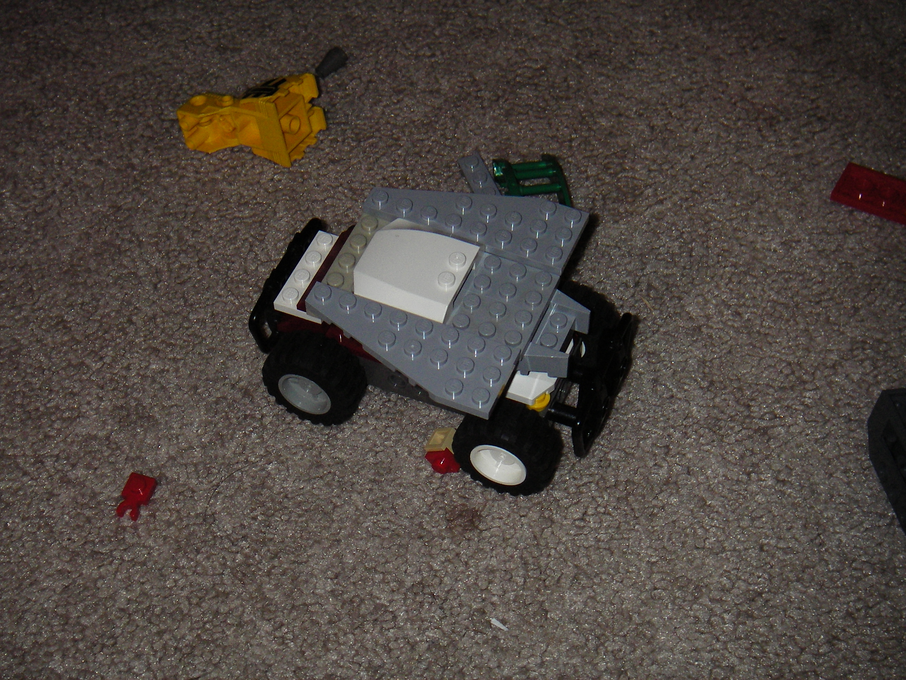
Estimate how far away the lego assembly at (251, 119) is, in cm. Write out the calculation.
Opposite edges: (186, 143), (324, 113)
True span ≈ 4.9 cm
Span in pixels = √((324 - 186)² + (143 - 113)²) = 141 px
Focal length ≈ 1650 px
Distance = focal length × true span / span in pixels = 1650 × 4.9 / 141 = 57.3 cm
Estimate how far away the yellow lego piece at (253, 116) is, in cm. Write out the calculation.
Opposite edges: (186, 143), (324, 112)
True span ≈ 4.9 cm
Span in pixels = √((324 - 186)² + (143 - 112)²) = 141 px
Distance = focal length × true span / span in pixels = 1650 × 4.9 / 141 = 57.3 cm
